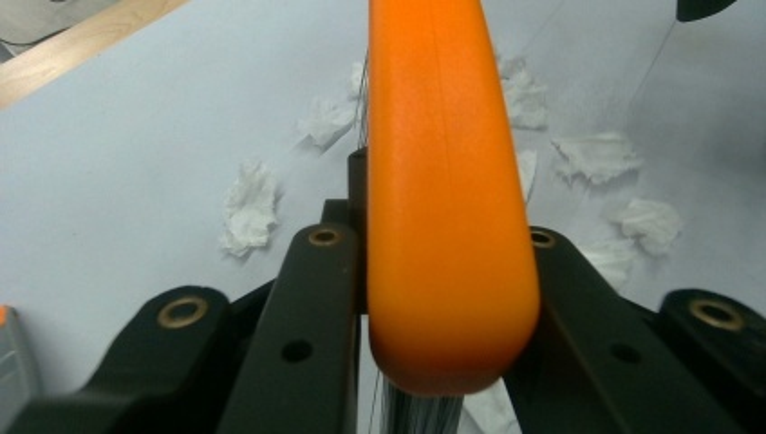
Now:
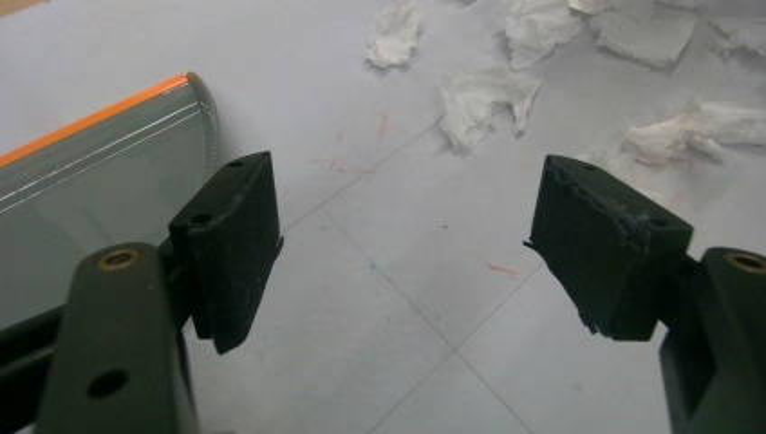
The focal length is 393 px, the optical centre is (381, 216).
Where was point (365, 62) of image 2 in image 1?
[222, 250]
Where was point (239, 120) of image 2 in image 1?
[81, 358]
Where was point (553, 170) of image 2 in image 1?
on the gripper
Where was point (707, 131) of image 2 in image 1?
hidden
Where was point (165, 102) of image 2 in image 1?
out of view
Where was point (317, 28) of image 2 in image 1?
[165, 207]
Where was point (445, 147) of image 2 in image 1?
hidden
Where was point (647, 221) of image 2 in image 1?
on the gripper
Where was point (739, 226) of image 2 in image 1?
hidden
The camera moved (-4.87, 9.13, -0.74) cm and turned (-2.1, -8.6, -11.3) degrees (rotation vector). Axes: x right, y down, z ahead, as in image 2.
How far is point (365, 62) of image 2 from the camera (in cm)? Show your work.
Same point in image 1: (222, 250)
Lens distortion: small
Corrected for the turn = (222, 250) rotated by (2.1, 8.6, 11.3) degrees = (285, 210)
Shift in y = 210 - 62 = 148 px
Pixels from centre = 210 - 216 = -6 px
Depth = (focal length * move down - pixels from centre * move ahead) / shift = (393 * 9.13 - (-6) * (-0.74)) / 148 = (3588.09 - 4.44) / 148 = 3583.65 / 148 = 24.2 cm
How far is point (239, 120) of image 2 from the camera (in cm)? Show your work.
Same point in image 1: (81, 358)
Lens distortion: small
Corrected for the turn = (81, 358) rotated by (2.1, 8.6, 11.3) degrees = (150, 280)
Shift in y = 280 - 120 = 160 px
Pixels from centre = 280 - 216 = 64 px
Depth = (focal length * move down - pixels from centre * move ahead) / shift = (393 * 9.13 - 64 * (-0.74)) / 160 = (3588.09 - (-47.36)) / 160 = 3635.45 / 160 = 22.7 cm
